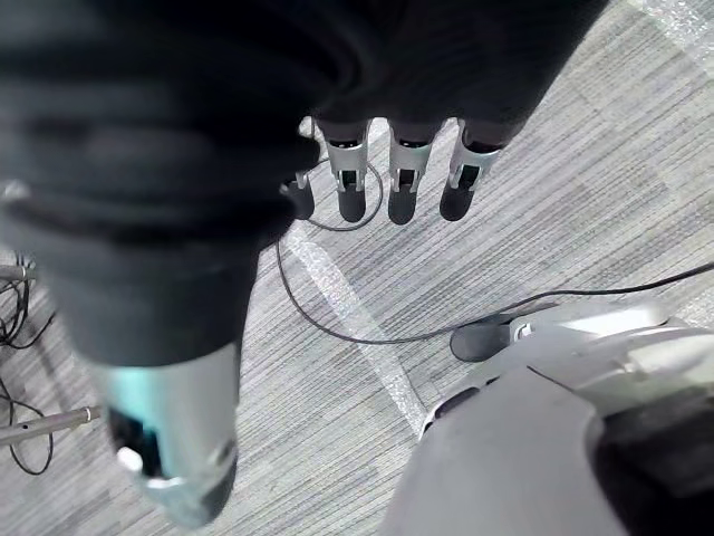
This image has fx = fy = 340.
Pixel <589, 241> appears at a camera distance of 0.53 m.
Pixel <437, 168> appears at a camera distance of 0.61 m.
Pixel <576, 448> appears at a camera distance of 0.10 m.
Pixel <295, 314> appears at a camera distance of 0.67 m.
Pixel <432, 227> appears at a camera distance of 0.60 m.
Pixel <374, 279> appears at a camera distance of 0.63 m.
The segment joining pixel <172, 450> and pixel <295, 314> has a length of 0.61 m.
Pixel <172, 450> has a depth from the camera of 0.06 m.
